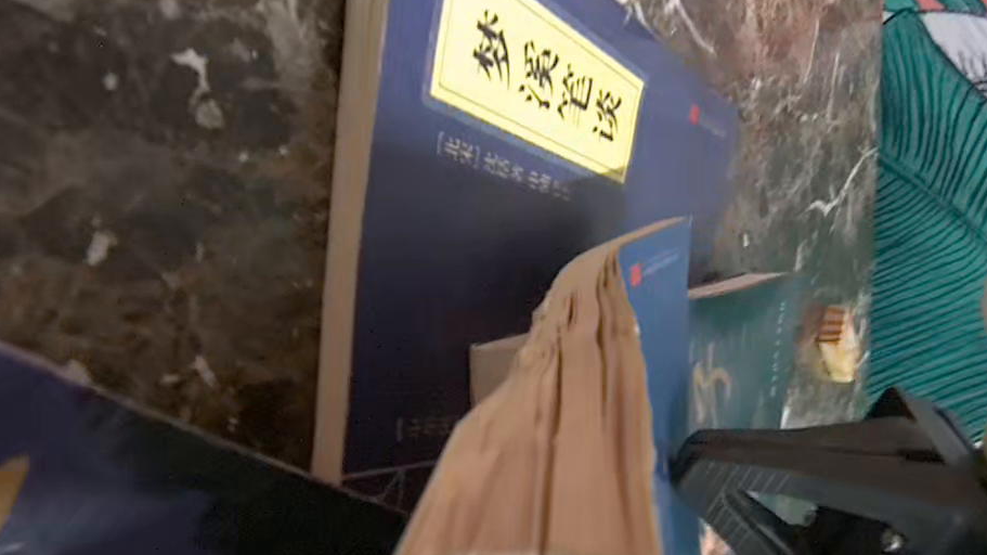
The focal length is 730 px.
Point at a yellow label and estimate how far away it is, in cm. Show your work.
Pixel: (523, 75)
Edge pixels: (505, 131), (559, 20)
Apparent size = √((559 - 505)² + (131 - 20)²) = 123 px
True size ≈ 3.2 cm
Distance = focal length × true size / apparent size = 730 × 3.2 / 123 = 19.0 cm
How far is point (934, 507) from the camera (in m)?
0.205
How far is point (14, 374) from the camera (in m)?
0.079
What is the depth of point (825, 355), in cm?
52.1
